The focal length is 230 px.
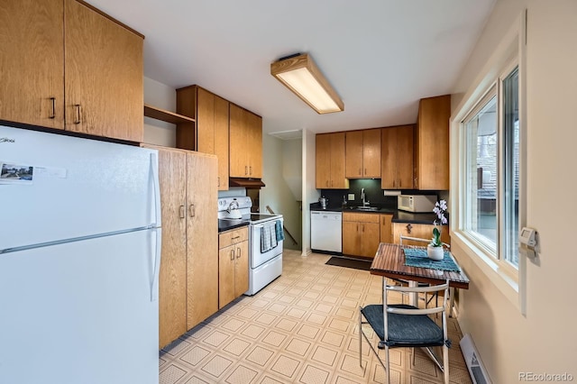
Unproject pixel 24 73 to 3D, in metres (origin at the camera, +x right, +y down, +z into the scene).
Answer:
(-1.30, -0.58, 1.13)

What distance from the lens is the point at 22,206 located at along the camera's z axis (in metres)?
0.97

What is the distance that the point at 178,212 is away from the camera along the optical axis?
1973mm

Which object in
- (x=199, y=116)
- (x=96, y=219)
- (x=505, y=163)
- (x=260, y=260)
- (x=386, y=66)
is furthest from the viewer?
(x=260, y=260)

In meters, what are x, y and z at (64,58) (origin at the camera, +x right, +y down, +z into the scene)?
(-1.24, -0.74, 1.27)

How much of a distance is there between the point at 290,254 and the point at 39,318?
3.87 meters

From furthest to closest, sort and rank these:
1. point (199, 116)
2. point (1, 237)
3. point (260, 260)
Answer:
point (260, 260), point (199, 116), point (1, 237)

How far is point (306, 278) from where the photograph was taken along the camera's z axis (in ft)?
11.2

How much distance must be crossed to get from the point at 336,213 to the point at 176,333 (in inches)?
126

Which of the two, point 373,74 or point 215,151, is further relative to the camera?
point 215,151

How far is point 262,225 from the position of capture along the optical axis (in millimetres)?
3002

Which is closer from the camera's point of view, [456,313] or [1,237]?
[1,237]

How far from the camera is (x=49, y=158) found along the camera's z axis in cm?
104

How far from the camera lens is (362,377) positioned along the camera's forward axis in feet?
5.33

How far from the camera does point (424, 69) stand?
2.10m

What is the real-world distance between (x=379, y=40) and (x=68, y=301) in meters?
2.42

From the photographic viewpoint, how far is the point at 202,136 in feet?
8.39

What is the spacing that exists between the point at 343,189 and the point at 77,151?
4.46 m

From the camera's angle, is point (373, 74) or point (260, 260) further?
point (260, 260)

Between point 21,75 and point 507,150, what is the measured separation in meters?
2.68

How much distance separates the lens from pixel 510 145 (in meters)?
1.39

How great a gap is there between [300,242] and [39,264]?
492 cm

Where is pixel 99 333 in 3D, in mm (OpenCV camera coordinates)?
(-986, 741, 1201)
